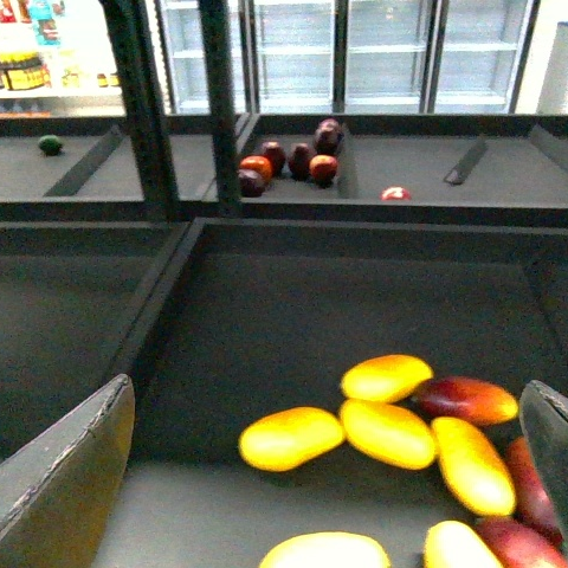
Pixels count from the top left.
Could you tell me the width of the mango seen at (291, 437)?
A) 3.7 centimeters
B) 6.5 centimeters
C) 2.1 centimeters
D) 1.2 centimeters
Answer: B) 6.5 centimeters
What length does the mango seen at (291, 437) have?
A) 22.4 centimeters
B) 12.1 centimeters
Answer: B) 12.1 centimeters
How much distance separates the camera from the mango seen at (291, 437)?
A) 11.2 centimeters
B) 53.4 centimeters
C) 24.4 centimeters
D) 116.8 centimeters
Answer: B) 53.4 centimeters
